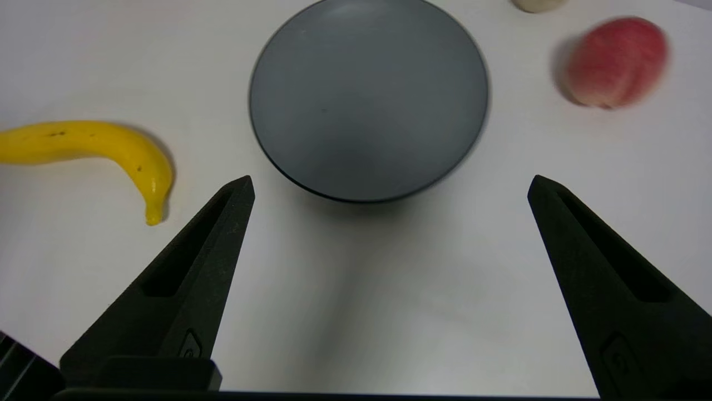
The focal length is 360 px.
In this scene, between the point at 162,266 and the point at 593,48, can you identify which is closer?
the point at 162,266

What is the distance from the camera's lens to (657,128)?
35.3 cm

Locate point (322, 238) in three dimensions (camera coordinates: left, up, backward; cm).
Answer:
(3.3, -3.0, -33.3)

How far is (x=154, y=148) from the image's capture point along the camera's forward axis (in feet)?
1.122

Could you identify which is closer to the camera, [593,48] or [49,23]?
[593,48]

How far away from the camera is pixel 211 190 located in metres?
0.350

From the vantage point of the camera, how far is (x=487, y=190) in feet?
1.125

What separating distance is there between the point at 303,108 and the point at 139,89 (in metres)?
0.189

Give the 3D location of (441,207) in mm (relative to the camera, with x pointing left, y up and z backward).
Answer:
(-78, -2, -339)

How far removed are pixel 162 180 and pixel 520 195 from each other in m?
0.333

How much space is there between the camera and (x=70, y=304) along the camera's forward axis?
0.317 m

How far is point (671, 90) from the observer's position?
1.194 ft

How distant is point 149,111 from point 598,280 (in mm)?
424

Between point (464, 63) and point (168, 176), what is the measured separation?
12.24 inches

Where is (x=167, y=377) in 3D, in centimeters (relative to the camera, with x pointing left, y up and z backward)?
(3.3, -2.9, -6.1)

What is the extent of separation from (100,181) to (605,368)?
1.376 ft

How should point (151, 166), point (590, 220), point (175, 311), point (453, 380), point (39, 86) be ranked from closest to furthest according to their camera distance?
1. point (175, 311)
2. point (590, 220)
3. point (453, 380)
4. point (151, 166)
5. point (39, 86)

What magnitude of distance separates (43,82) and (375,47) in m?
0.367

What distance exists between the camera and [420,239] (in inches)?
12.99

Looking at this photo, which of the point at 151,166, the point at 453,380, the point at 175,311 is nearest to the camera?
the point at 175,311

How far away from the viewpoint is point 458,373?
29.2 centimetres

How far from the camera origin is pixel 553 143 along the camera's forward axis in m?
0.355
